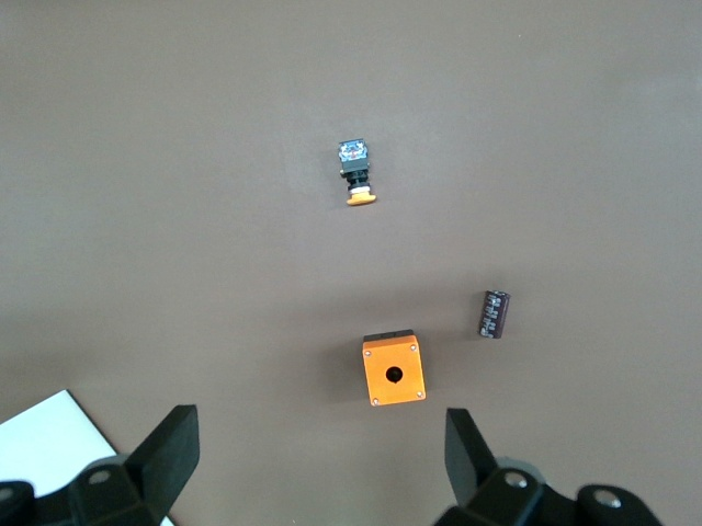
Input: Find the depth of the surface at 241,344. Reply in plain English.
Output: The z-distance from the camera to the surface at 241,344 is 61.5 centimeters.
Input: Please report the distance between the lens and the surface at 44,59. Reply in plain English.
Output: The scene depth at the surface at 44,59 is 57.4 centimeters.
Input: Depth estimate for the surface at 30,148, please. Reply in plain English.
Output: From where the picture was taken, the surface at 30,148 is about 59.1 centimeters away.
Input: How far is the surface at 119,430 from me, looking through this camera? Reply in plain English.
Output: Judging by eye, the surface at 119,430 is 64.1 centimeters from the camera.
Input: dist the surface at 30,148 to the surface at 241,344? Reply in plain English.
Output: The Euclidean distance from the surface at 30,148 to the surface at 241,344 measures 40.5 centimeters.
Input: Tell me how far it is between the surface at 47,266 and the surface at 341,111. Reply in plain English.
Output: The real-world distance between the surface at 47,266 and the surface at 341,111 is approximately 48.0 centimeters.
